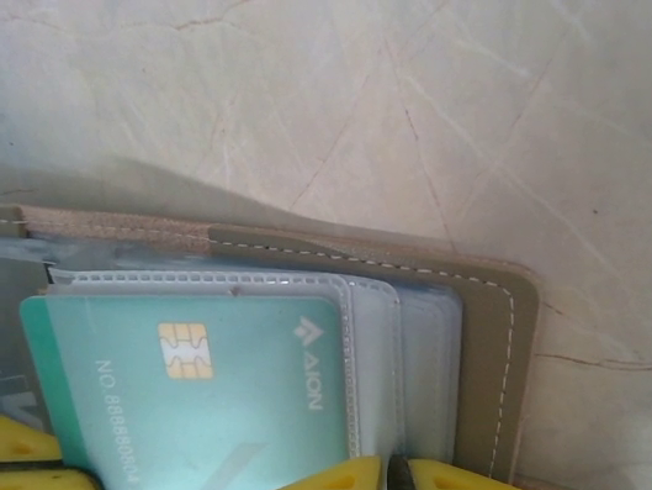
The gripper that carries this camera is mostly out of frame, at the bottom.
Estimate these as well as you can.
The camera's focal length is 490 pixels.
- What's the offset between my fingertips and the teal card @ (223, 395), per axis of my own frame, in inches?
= 1.2 left, 0.7 up, 0.1 forward
